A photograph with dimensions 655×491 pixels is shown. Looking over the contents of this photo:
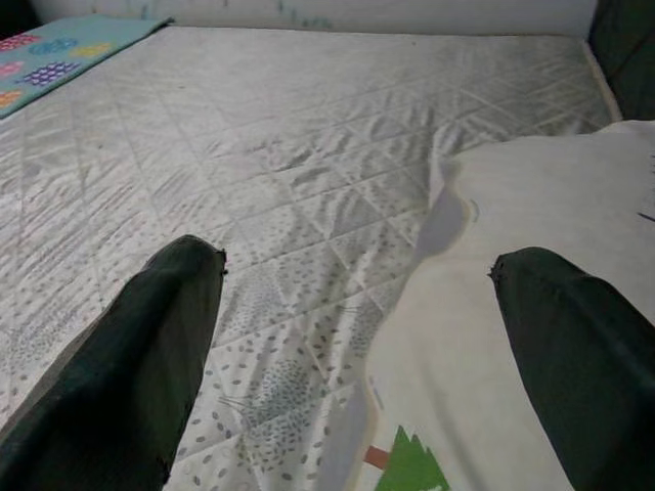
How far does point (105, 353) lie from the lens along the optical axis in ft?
0.191

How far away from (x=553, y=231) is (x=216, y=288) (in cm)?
29.4

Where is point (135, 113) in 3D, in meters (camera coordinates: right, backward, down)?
(-0.418, -0.897, -0.278)

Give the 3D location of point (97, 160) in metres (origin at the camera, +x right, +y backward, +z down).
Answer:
(-0.425, -0.762, -0.149)

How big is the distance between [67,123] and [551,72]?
1.042 metres

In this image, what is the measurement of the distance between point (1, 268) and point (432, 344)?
586 millimetres

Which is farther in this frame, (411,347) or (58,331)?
(58,331)

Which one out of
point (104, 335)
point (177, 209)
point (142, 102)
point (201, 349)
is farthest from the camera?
point (142, 102)

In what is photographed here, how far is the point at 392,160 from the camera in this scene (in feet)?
2.283

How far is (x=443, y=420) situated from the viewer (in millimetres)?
243

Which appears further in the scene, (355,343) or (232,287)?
(232,287)

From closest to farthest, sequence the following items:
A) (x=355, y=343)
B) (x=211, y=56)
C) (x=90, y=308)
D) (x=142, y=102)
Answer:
(x=355, y=343), (x=90, y=308), (x=142, y=102), (x=211, y=56)

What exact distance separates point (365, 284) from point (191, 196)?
32.5 cm

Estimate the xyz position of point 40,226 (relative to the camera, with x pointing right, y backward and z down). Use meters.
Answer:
(-0.436, -0.627, -0.022)

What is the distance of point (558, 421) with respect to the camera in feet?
0.258

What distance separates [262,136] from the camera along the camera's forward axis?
780 mm

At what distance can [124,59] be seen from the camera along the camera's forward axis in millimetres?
1150

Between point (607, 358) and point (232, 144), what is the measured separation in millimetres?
762

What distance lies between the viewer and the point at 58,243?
0.592 metres

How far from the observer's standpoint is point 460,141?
0.725 m

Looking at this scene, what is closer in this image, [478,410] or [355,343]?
[478,410]

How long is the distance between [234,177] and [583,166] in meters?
0.498

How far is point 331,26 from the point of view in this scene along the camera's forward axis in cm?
121.9
